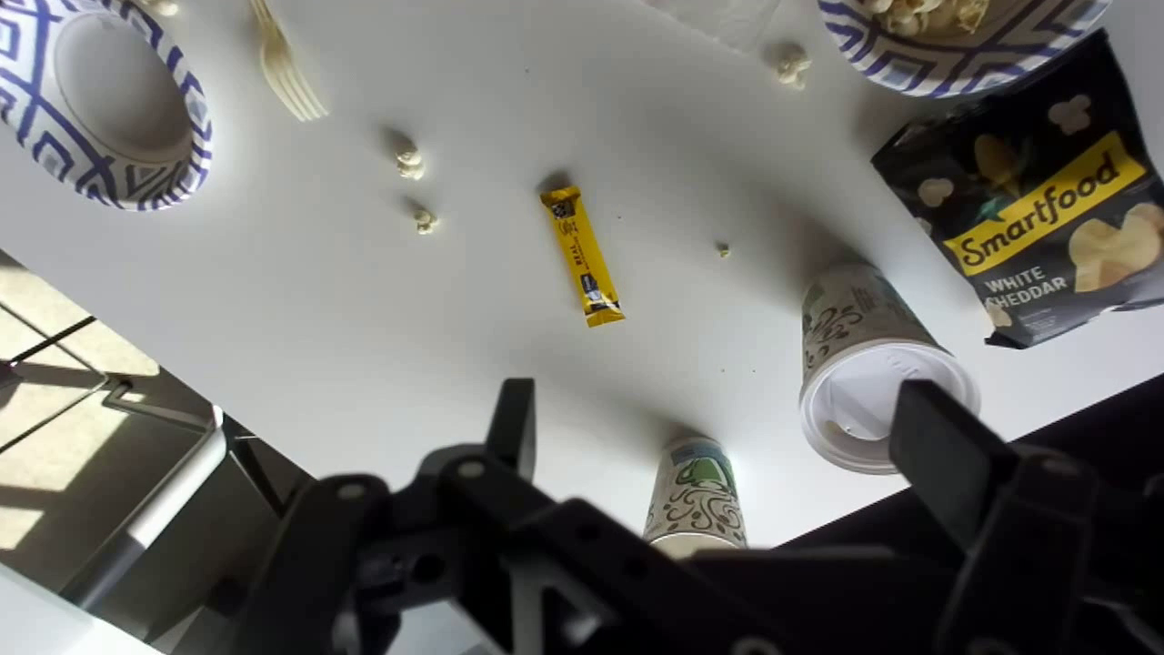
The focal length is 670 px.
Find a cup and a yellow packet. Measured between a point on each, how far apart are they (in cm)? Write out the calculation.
Cup: at (870, 347), depth ~ 35.0 cm
Yellow packet: at (564, 201), depth ~ 44.9 cm
Difference across the image ~ 19.0 cm
Depth difference = 44.9 - 35.0 = 9.9 cm
Distance = sqrt(difference across the image**2 + depth difference**2) = sqrt(19.0**2 + 9.9**2) = 21.4 cm
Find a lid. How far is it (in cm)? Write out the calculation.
Location: (850, 389)
Opposite edges: (816, 449), (948, 353)
Apparent size = sqrt((948 - 816)**2 + (449 - 353)**2) = 163 px
Actual size ~ 8.8 cm
Distance from the camera = focal length * actual size / apparent size = 670 * 8.8 / 163 = 36.2 cm
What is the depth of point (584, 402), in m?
0.551
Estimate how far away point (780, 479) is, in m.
0.562
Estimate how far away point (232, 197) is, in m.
0.496
